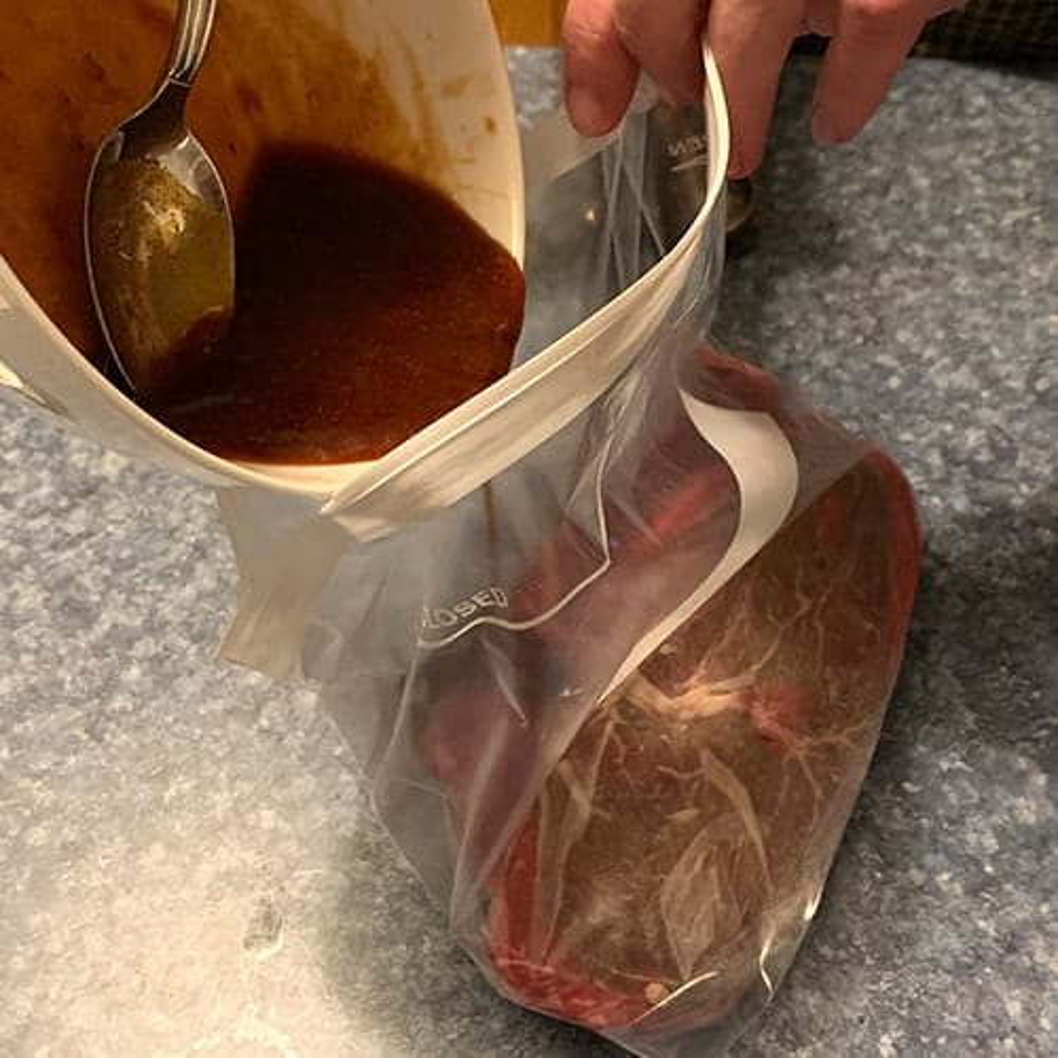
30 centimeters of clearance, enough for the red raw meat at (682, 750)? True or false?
True
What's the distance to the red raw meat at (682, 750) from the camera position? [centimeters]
74.4 centimeters
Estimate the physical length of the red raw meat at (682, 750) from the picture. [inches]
7.7 inches
